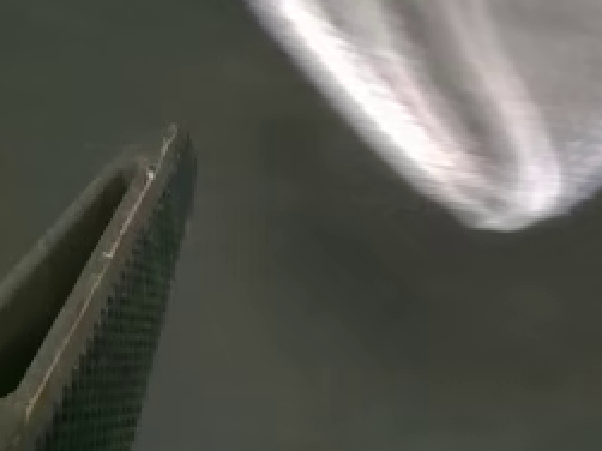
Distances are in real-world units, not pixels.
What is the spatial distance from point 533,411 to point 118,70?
146 millimetres

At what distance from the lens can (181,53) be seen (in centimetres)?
18.1

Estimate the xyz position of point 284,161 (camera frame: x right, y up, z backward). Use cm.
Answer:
(-0.3, 1.6, -19.2)

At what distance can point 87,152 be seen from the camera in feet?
0.600

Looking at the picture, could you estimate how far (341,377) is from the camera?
0.208 m

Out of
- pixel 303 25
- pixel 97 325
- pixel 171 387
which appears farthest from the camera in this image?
pixel 171 387

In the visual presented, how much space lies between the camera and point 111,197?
0.107m

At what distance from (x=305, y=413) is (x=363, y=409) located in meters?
0.016

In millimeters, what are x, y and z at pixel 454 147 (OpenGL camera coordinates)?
(39, 20, -192)

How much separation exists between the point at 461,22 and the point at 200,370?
108 millimetres

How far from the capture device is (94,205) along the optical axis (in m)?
0.104

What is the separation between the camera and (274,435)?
20.8 centimetres

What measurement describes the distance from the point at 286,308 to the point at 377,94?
5.9cm

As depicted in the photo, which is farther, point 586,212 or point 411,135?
point 586,212

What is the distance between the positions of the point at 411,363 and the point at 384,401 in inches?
0.50

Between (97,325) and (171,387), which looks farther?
(171,387)

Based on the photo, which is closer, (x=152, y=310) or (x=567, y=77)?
(x=152, y=310)

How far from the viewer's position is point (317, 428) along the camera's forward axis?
8.25 inches

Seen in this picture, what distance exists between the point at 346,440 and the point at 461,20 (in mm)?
114

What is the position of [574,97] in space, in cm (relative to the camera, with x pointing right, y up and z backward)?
(7.3, 3.4, -19.6)

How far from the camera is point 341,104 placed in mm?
189

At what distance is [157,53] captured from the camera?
18.1 centimetres

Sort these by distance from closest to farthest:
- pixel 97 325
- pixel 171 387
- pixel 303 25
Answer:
1. pixel 97 325
2. pixel 303 25
3. pixel 171 387
